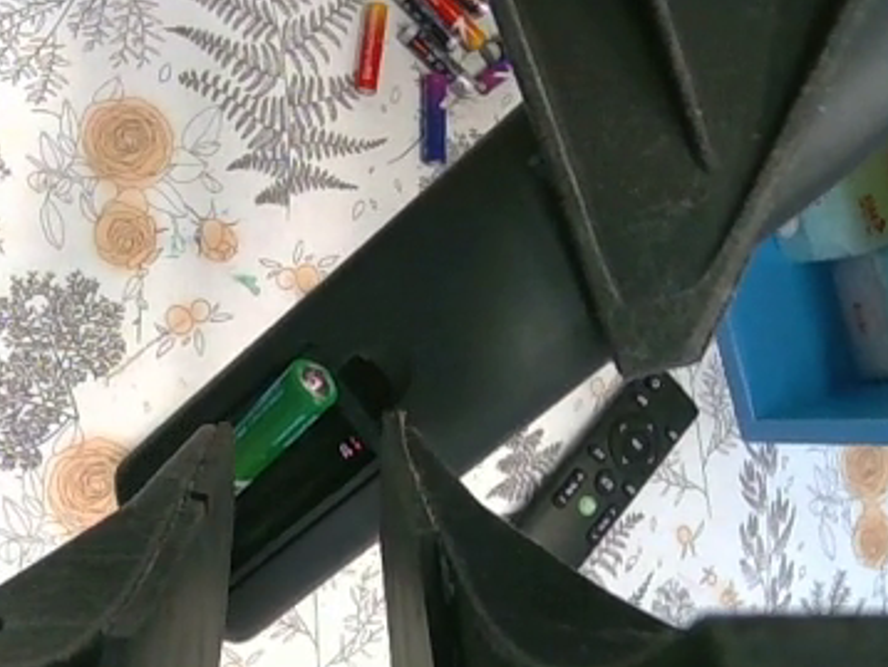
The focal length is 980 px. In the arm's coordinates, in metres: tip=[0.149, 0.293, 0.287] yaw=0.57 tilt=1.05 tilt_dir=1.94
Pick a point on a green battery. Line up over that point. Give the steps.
Green battery: pixel (301, 395)
Going straight down, the gripper lands at: (256, 446)
Gap right in the picture ~ 0.007 m
Gap up in the picture ~ 0.009 m
Picture right, in the arm's axes = (cos(yaw), sin(yaw)) = (cos(0.57), sin(0.57)) = (0.842, 0.540)
Picture up, in the arm's axes = (-sin(yaw), cos(yaw)) = (-0.540, 0.842)
Move = gap right * picture right + gap up * picture up = 0.007 * (0.842, 0.540) + 0.009 * (-0.540, 0.842) = (0.001, 0.011) m
Goal = tip + move = (0.149, 0.293) + (0.001, 0.011) = (0.150, 0.304) m
Length of the move = sqrt(0.001**2 + 0.011**2) = 0.011 m
Lined up before moving (within 0.02 m)? 0.011 < 0.02, so yes
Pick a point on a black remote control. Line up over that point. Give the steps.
Black remote control: pixel (648, 417)
Going straight down, the gripper lands at: (256, 446)
Gap right in the picture ~ 0.255 m
Gap up in the picture ~ 0.017 m
Picture right, in the arm's axes = (cos(yaw), sin(yaw)) = (cos(0.57), sin(0.57)) = (0.842, 0.540)
Picture up, in the arm's axes = (-sin(yaw), cos(yaw)) = (-0.540, 0.842)
Move = gap right * picture right + gap up * picture up = 0.255 * (0.842, 0.540) + 0.017 * (-0.540, 0.842) = (0.206, 0.152) m
Goal = tip + move = (0.149, 0.293) + (0.206, 0.152) = (0.355, 0.445) m
Length of the move = sqrt(0.206**2 + 0.152**2) = 0.256 m
Lined up before moving (within 0.02 m)? 0.256 >= 0.02, so no
